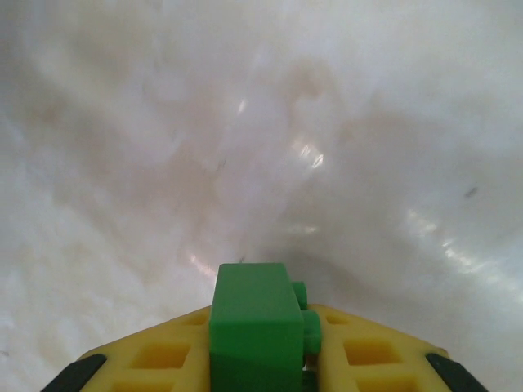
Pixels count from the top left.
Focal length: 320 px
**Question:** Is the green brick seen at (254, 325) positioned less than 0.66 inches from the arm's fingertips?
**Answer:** no

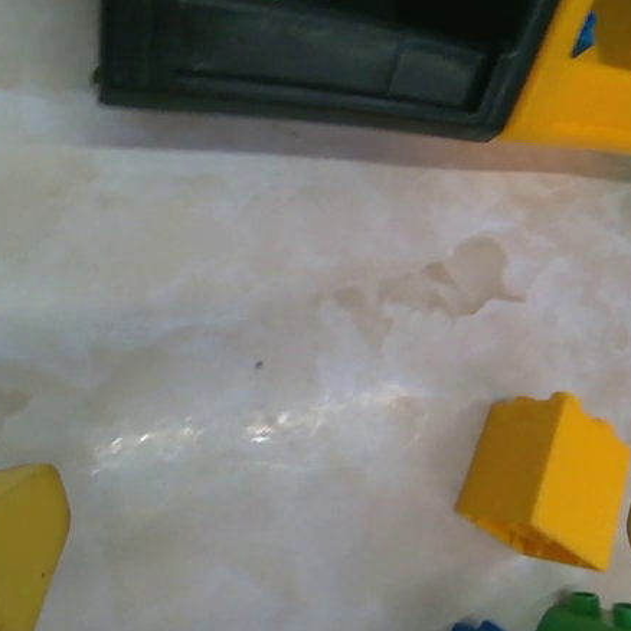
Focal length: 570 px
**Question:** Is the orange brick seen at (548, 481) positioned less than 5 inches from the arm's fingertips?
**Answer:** yes

